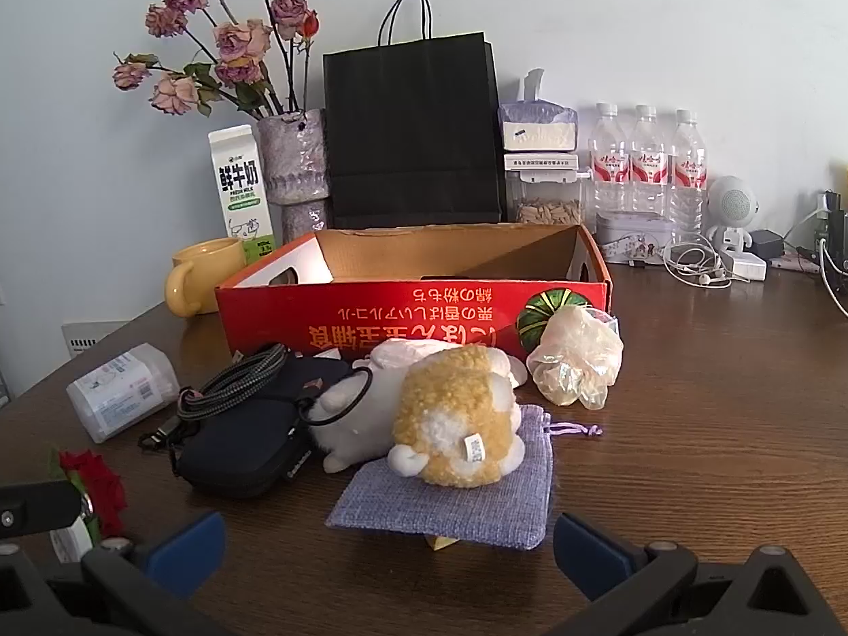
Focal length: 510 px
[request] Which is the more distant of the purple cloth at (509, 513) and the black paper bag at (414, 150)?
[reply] the black paper bag
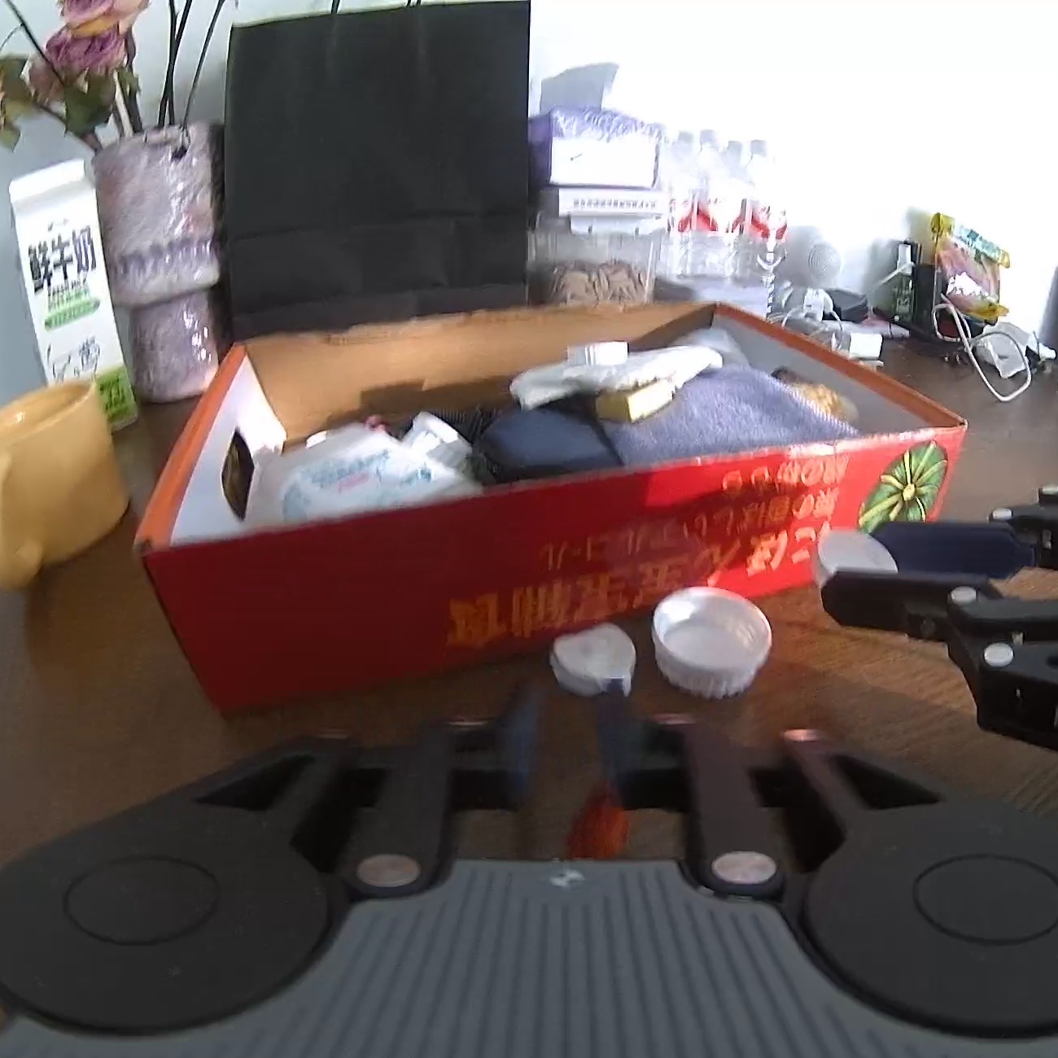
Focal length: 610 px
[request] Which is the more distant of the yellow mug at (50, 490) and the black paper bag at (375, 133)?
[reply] the black paper bag
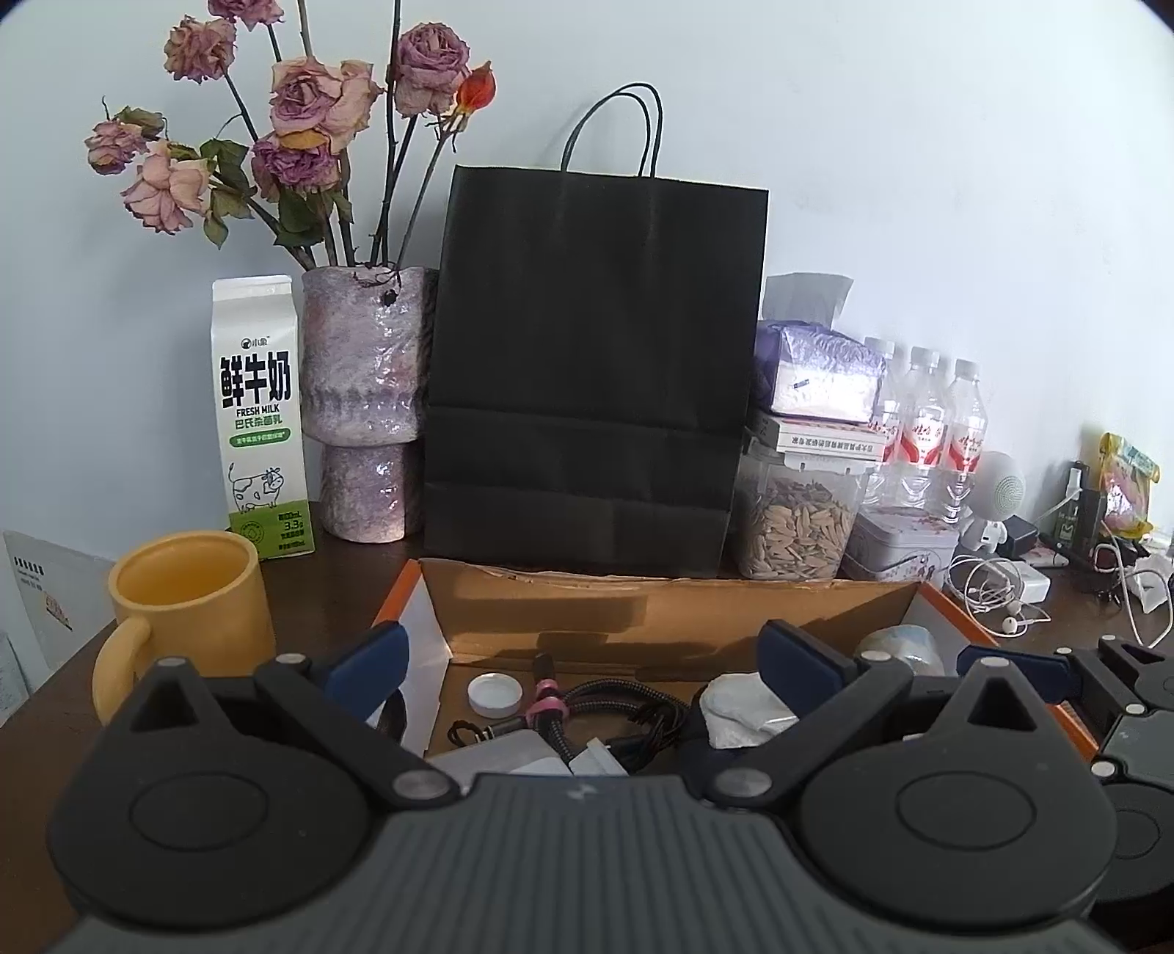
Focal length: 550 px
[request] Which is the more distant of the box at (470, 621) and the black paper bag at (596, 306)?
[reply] the black paper bag
